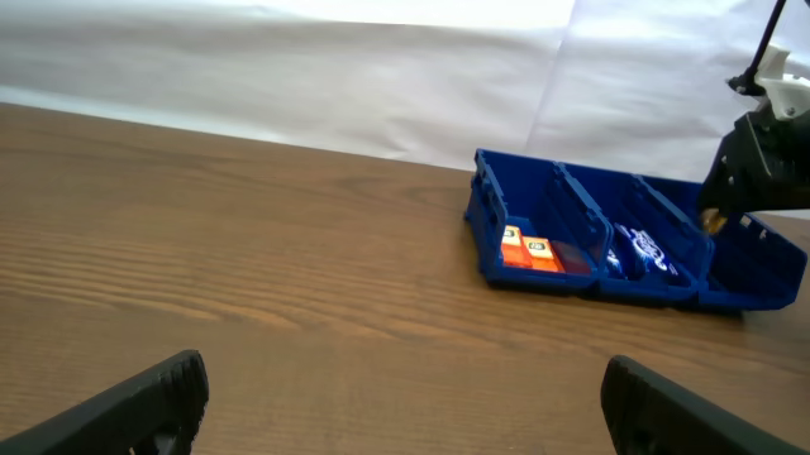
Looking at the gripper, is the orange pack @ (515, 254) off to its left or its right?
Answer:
Right.
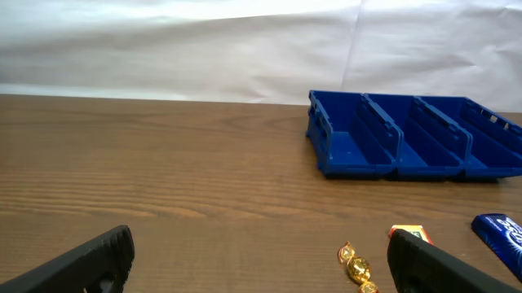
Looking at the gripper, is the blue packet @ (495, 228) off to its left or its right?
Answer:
Right.
